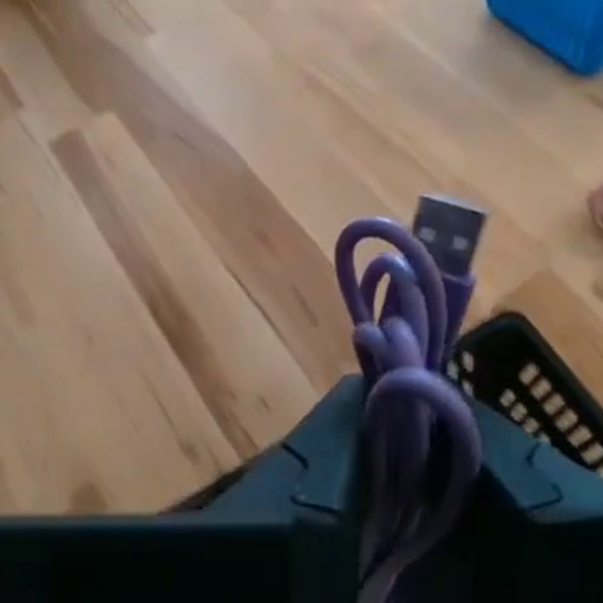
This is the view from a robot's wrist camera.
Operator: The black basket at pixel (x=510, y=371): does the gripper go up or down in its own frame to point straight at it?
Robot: Down.
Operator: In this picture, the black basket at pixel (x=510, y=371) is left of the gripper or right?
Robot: Right.
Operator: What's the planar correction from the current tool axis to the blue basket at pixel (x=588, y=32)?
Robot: Right: 12.1 cm and up: 9.0 cm.
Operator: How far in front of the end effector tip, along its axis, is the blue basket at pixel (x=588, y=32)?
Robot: ~23.1 cm.
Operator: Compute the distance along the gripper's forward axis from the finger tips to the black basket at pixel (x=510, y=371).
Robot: ~8.9 cm.
